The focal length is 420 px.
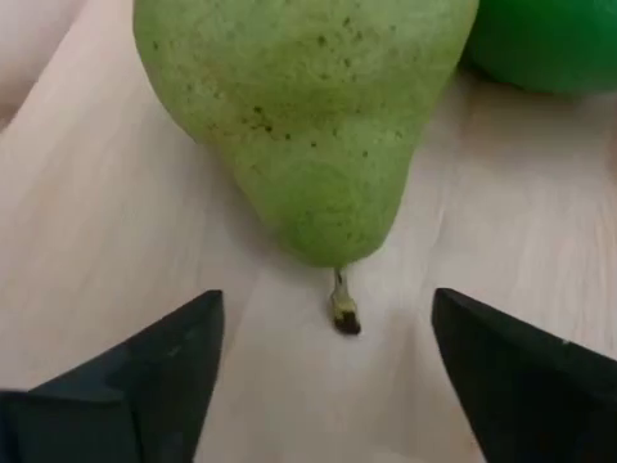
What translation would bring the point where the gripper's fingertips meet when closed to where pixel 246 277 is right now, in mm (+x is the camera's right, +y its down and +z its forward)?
(-23, -6, 12)

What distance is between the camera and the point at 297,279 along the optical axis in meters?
0.123

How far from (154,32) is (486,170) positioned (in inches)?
4.21

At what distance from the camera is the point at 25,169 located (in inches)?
4.91

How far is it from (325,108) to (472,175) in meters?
0.073

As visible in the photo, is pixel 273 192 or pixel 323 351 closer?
pixel 273 192

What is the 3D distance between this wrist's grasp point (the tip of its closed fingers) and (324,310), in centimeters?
1.2

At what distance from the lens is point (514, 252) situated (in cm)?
13.1

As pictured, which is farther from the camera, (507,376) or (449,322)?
(449,322)

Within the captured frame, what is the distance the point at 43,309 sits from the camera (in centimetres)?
11.4

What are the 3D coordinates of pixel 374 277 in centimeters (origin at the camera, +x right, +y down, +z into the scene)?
(1.9, 1.4, 12.5)

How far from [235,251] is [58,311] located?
0.174ft

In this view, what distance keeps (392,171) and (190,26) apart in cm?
5.3

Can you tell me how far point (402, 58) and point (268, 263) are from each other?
6.7 cm

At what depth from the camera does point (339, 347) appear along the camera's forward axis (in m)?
0.119

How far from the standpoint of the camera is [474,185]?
0.136m

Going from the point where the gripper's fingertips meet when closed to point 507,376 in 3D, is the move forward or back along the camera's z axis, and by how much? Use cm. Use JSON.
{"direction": "back", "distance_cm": 3.2}

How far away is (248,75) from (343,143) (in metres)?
0.024

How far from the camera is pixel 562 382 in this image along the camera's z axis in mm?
64

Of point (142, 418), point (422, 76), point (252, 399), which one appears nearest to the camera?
point (142, 418)

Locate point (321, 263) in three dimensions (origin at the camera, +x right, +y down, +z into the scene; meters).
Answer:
(0.003, 0.008, 0.106)

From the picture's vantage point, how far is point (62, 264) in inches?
4.63

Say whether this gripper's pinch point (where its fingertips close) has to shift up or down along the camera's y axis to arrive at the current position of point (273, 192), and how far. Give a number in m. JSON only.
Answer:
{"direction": "up", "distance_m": 0.028}

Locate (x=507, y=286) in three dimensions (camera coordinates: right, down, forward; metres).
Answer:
(0.060, 0.017, 0.128)

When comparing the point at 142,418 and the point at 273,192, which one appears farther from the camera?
the point at 273,192

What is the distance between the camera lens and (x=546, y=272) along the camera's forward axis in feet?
0.428

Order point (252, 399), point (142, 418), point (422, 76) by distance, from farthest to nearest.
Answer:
point (252, 399) → point (422, 76) → point (142, 418)
